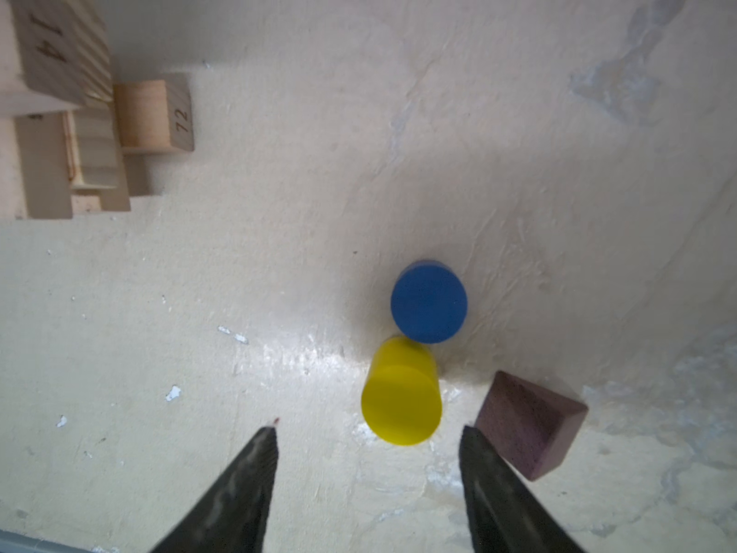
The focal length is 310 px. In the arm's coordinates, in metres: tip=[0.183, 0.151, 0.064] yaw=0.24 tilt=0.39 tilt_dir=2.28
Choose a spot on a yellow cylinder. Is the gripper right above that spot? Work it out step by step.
Yellow cylinder: at (400, 394)
Spot straight below the gripper: (377, 409)
Offset right in the picture ≈ 0.008 m
Offset up in the picture ≈ 0.006 m
Picture right, in the arm's axes = (cos(yaw), sin(yaw)) = (cos(0.24), sin(0.24)) = (0.971, 0.238)
Picture up, in the arm's axes = (-sin(yaw), cos(yaw)) = (-0.238, 0.971)
Move = offset right · picture right + offset up · picture up = 0.008 · (0.971, 0.238) + 0.006 · (-0.238, 0.971) = (0.006, 0.008) m
Goal = tip + move = (0.183, 0.151) + (0.006, 0.008) = (0.189, 0.159) m
Length of the move = √(0.006² + 0.008²) = 0.010 m
Lined up (within 0.02 m)? 0.010 < 0.02, so yes
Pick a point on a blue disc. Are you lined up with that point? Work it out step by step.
Blue disc: at (427, 304)
Spot straight below the gripper: (377, 409)
Offset right in the picture ≈ 0.018 m
Offset up in the picture ≈ 0.035 m
Picture right, in the arm's axes = (cos(yaw), sin(yaw)) = (cos(0.24), sin(0.24)) = (0.971, 0.238)
Picture up, in the arm's axes = (-sin(yaw), cos(yaw)) = (-0.238, 0.971)
Move = offset right · picture right + offset up · picture up = 0.018 · (0.971, 0.238) + 0.035 · (-0.238, 0.971) = (0.009, 0.038) m
Goal = tip + move = (0.183, 0.151) + (0.009, 0.038) = (0.192, 0.189) m
Length of the move = √(0.009² + 0.038²) = 0.039 m
Lined up (within 0.02 m)? 0.039 ≥ 0.02, so no
